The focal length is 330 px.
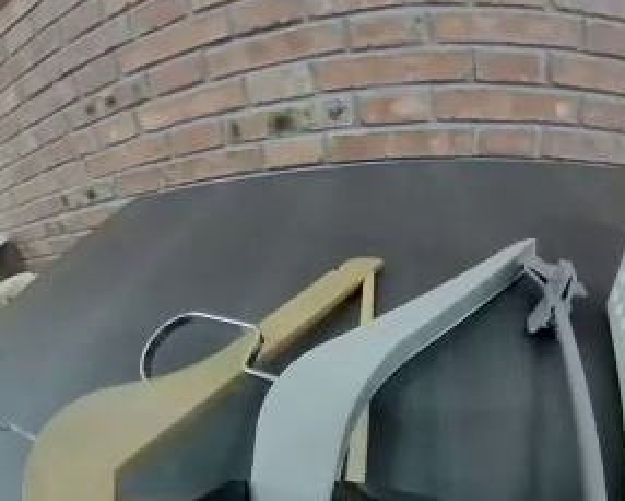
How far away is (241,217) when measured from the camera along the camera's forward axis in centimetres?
46.2

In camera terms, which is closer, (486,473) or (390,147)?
(486,473)

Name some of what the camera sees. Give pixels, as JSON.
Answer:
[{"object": "wooden hanger", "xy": [167, 412]}]

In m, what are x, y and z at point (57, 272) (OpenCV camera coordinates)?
(-0.400, 0.019, 0.440)

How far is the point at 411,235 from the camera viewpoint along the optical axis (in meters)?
0.343

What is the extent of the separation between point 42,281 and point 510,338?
60.6 centimetres

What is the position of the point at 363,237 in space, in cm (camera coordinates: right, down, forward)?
(5.4, -1.5, 35.3)

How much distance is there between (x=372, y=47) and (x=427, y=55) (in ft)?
0.273

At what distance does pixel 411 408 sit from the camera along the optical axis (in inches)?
6.74

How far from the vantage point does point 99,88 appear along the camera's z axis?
59.3 cm

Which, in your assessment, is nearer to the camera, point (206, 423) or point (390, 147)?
point (206, 423)

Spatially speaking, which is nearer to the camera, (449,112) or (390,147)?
(449,112)

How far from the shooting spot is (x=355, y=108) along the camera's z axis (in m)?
0.544

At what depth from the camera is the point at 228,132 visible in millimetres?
603

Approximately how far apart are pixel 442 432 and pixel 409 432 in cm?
1.8

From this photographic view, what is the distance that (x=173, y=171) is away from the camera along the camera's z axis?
0.663m

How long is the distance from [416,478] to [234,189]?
533mm

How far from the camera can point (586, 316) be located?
0.209 metres
